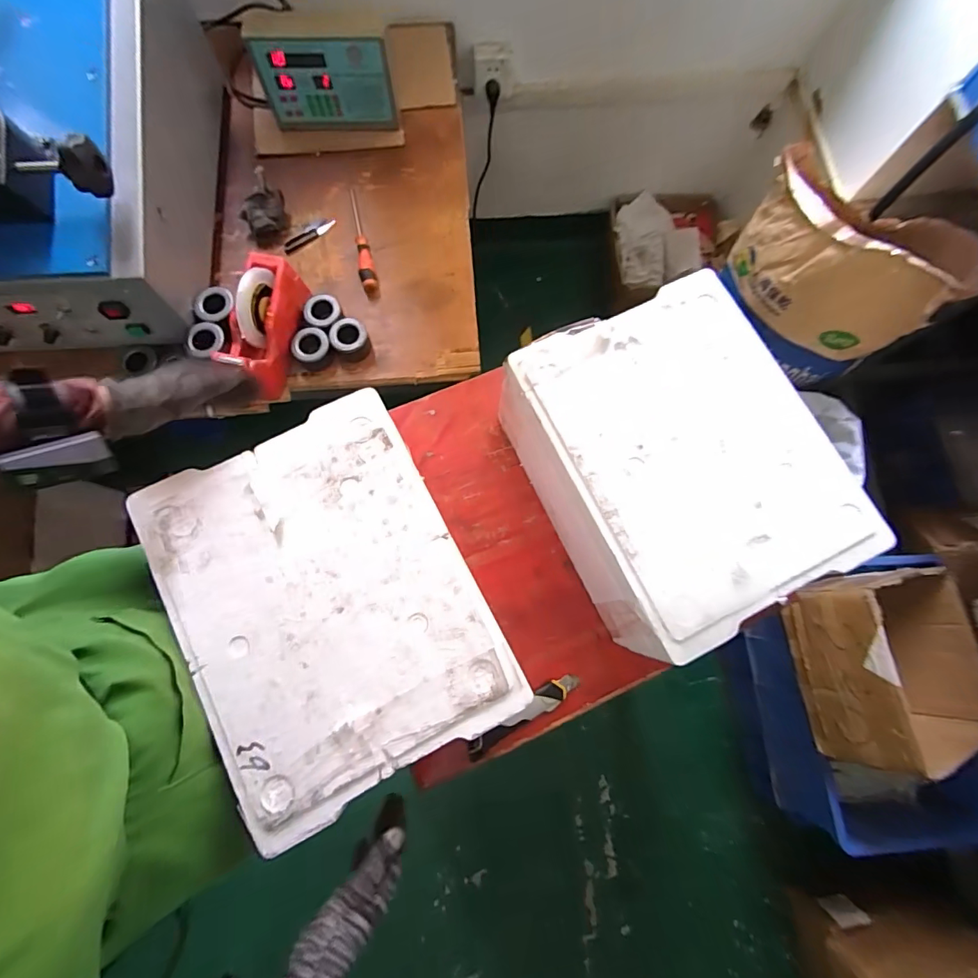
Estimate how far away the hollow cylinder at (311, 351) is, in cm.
77.1
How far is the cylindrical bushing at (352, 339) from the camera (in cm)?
77.7
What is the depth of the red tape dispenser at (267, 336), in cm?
73.3
